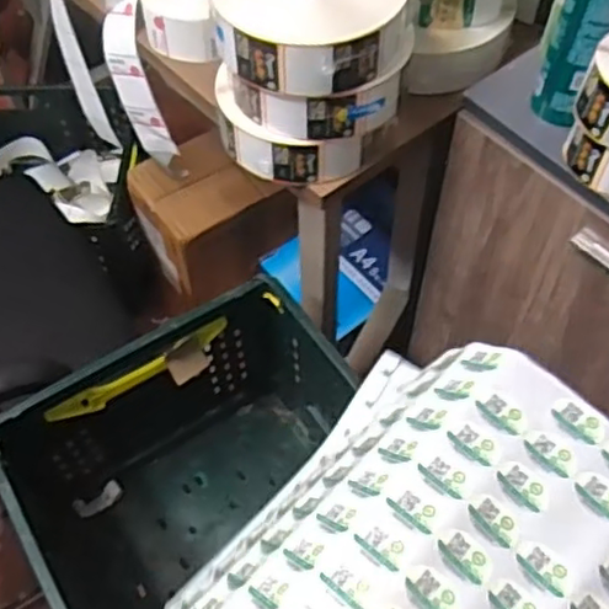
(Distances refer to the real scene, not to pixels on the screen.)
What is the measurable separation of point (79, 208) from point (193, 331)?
78.0 cm

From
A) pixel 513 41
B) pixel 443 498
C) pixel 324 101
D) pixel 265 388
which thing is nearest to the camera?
pixel 443 498

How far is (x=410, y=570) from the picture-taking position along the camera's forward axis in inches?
12.22

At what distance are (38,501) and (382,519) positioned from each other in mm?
789

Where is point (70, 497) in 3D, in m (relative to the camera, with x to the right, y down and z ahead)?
(-0.316, 0.261, 1.048)

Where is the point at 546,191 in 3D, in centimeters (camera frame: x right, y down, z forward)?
(25.5, -11.9, 82.4)

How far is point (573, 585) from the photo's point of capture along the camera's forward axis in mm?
317

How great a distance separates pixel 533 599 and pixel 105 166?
1457 mm

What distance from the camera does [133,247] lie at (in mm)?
1483

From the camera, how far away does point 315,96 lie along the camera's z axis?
0.746m

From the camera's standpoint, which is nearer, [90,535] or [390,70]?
[390,70]

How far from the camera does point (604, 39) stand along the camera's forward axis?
0.703 metres

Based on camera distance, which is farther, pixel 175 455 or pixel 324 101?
pixel 175 455

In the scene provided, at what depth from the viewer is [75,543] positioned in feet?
3.465

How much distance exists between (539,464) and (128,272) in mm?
1244

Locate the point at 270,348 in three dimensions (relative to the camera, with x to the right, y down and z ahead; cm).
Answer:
(-5.2, 6.6, 116.7)

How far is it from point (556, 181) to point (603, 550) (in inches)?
21.83

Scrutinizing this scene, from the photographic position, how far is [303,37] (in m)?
0.703

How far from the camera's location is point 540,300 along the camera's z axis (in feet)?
3.017

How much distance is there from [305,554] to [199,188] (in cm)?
111.9

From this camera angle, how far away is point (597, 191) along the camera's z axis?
77.3 cm

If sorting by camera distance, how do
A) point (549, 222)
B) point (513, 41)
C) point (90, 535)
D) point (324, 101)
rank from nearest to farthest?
point (324, 101) → point (549, 222) → point (513, 41) → point (90, 535)

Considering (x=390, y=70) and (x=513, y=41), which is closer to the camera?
(x=390, y=70)
